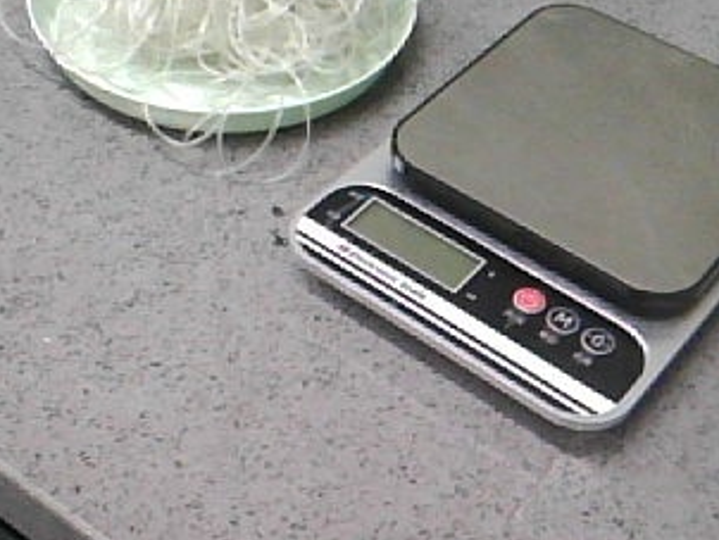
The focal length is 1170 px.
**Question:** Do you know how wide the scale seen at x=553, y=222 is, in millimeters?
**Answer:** approximately 142 mm

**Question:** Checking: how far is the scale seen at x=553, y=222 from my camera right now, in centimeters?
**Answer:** approximately 44.3 cm

